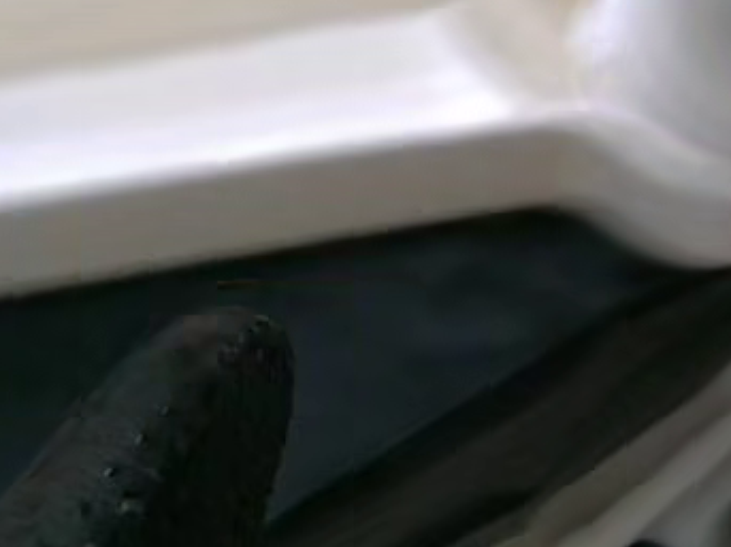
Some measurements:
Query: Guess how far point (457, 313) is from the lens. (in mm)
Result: Roughly 186 millimeters from the viewpoint.
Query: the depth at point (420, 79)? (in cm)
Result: The depth is 19.4 centimeters.
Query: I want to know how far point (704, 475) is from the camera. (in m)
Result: I'd say 0.805 meters.
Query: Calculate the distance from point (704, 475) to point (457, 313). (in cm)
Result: The distance is about 71.6 centimeters.
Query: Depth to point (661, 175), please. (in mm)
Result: That's 173 millimeters.
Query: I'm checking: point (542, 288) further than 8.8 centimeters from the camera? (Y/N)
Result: Y
